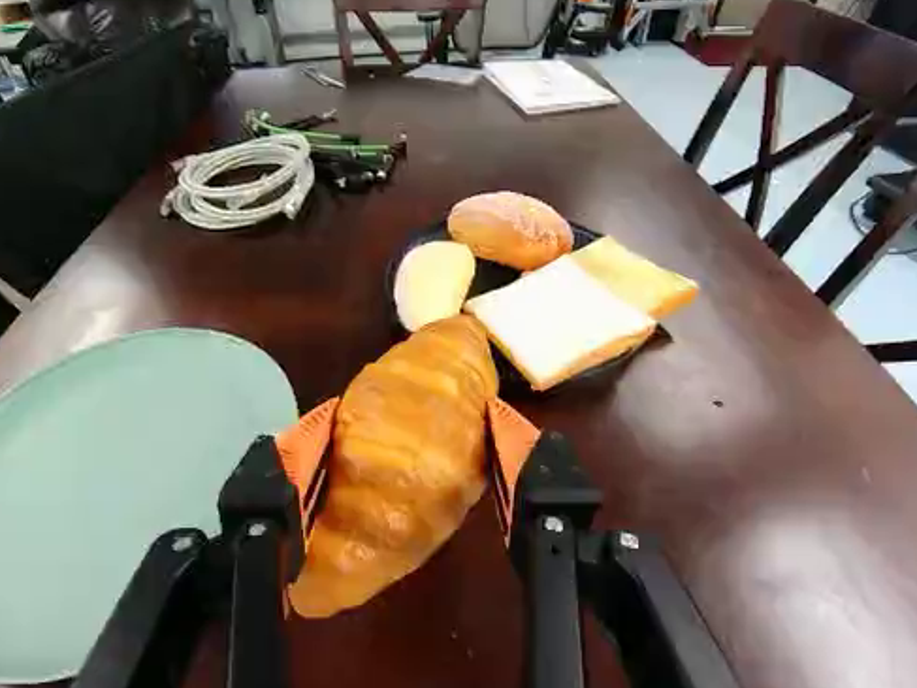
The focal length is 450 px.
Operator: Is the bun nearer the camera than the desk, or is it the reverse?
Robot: The desk is nearer the lens.
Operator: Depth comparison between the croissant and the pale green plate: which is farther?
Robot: I'd go with the pale green plate.
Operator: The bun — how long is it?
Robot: It's 12.7 cm long.
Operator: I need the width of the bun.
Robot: Probably around 7.1 cm.
